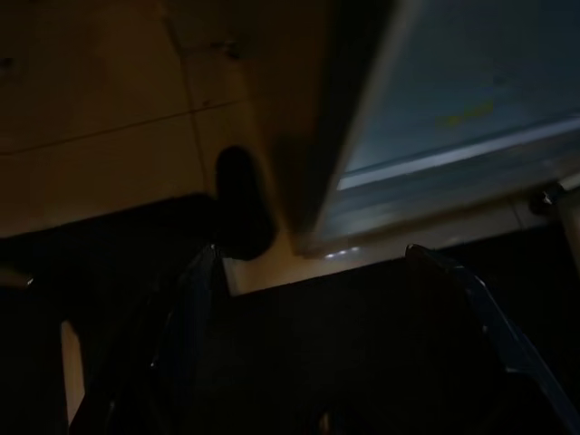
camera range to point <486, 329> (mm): 70
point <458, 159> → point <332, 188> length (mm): 170
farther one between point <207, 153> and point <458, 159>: point <207, 153>
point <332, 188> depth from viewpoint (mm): 310
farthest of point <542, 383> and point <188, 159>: point <188, 159>
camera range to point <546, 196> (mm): 652
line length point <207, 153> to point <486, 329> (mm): 684
